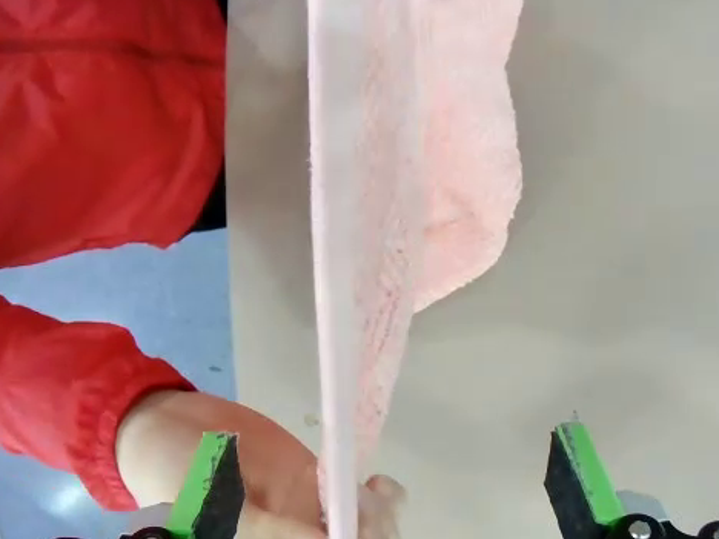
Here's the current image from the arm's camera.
quick check: the spot at (269, 401) or the spot at (641, 472) closer to cam?
(A) the spot at (641, 472)
(B) the spot at (269, 401)
Answer:
(A) the spot at (641, 472)
quick check: the spot at (300, 178) or the spot at (670, 129) closer to cam?
(A) the spot at (670, 129)
(B) the spot at (300, 178)
Answer:
(A) the spot at (670, 129)
quick check: the spot at (646, 287) or the spot at (220, 266) closer to cam?
(A) the spot at (646, 287)
(B) the spot at (220, 266)
Answer:
(A) the spot at (646, 287)
Q: distance between the spot at (220, 266) and the spot at (269, 401)?
(A) 0.622 metres
(B) 0.343 metres
(C) 1.130 metres
(D) 0.189 metres
Answer:
(C) 1.130 metres
